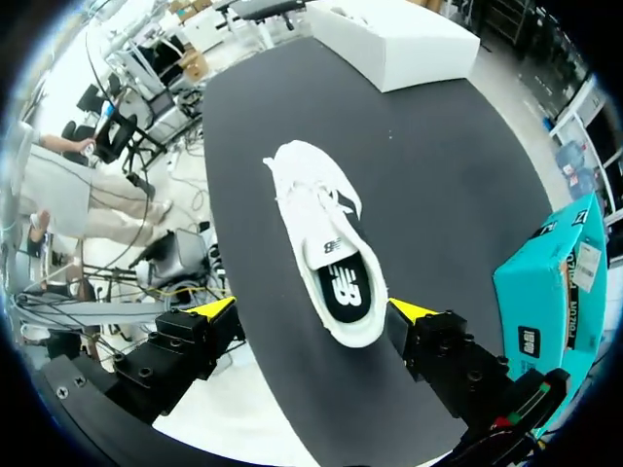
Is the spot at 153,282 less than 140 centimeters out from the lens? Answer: Yes.
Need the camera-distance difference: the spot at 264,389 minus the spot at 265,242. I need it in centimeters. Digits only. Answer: 60.4
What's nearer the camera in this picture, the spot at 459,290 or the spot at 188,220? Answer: spot at 459,290
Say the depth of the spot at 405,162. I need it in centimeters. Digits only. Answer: 30.7
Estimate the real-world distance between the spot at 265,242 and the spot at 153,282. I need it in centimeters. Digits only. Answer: 96.9
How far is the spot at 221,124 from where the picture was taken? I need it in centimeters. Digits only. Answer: 40.7
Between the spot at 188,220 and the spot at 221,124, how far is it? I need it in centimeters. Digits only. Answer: 110.5
